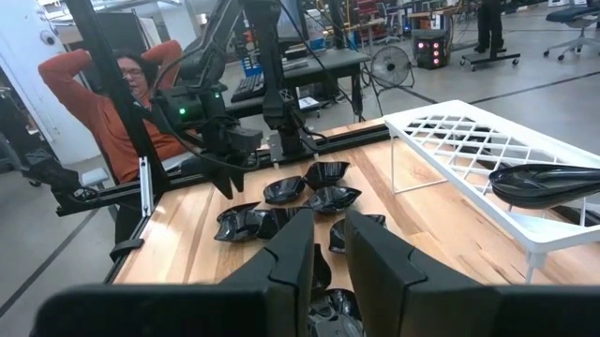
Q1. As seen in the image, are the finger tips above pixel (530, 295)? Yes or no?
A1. Yes

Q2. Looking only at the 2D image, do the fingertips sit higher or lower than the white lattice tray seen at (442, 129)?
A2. Lower

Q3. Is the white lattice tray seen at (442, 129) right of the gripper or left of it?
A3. Right

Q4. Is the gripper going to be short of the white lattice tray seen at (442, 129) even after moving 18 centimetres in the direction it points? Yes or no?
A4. Yes

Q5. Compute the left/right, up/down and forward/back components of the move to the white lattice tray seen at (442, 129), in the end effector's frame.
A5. 18.7 centimetres right / 4.0 centimetres down / 31.8 centimetres forward

